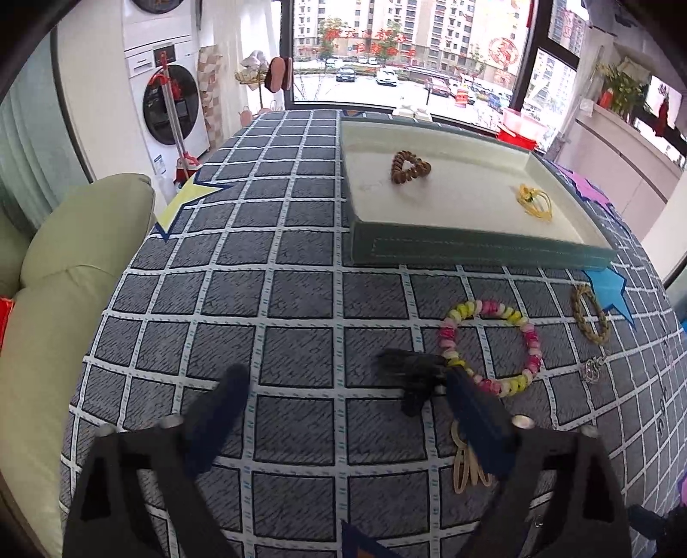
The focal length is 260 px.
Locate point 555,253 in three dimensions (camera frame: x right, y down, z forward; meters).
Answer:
(0.174, -0.033, 0.168)

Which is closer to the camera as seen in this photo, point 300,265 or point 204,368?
point 204,368

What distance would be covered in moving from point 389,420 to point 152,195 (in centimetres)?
53.5

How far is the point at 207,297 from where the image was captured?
150 millimetres

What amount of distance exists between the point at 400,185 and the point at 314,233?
101mm

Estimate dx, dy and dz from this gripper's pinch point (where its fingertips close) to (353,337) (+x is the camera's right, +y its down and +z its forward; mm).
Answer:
(4, -11, 10)

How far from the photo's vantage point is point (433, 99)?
151.4 cm

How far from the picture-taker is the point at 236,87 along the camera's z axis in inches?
49.32

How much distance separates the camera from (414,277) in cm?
16.7

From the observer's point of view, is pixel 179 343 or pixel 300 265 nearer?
pixel 179 343

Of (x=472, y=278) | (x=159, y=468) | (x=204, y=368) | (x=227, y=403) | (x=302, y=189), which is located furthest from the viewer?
(x=302, y=189)

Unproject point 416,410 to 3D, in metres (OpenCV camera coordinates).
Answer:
(0.034, 0.057, 0.116)

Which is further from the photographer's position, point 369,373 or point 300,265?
point 300,265

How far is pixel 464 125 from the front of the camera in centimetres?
157.6

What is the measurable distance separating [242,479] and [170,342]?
8.8 centimetres

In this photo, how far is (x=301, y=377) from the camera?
0.414ft

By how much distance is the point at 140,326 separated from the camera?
13.4 centimetres

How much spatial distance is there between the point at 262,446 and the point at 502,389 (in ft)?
0.415

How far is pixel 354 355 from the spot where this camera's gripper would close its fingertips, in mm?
7

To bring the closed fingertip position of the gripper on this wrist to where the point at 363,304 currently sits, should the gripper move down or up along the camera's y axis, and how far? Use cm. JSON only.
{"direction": "up", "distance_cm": 2.8}

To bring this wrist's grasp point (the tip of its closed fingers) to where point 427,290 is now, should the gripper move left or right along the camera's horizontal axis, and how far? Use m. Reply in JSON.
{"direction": "right", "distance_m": 0.051}

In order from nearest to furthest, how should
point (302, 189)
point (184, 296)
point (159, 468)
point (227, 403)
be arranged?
point (159, 468), point (227, 403), point (184, 296), point (302, 189)

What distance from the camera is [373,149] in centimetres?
27.5

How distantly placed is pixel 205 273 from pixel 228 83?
1.839m

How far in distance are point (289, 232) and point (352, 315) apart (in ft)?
0.269

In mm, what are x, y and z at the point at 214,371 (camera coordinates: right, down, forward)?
(-70, 41, 123)

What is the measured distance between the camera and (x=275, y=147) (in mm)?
277
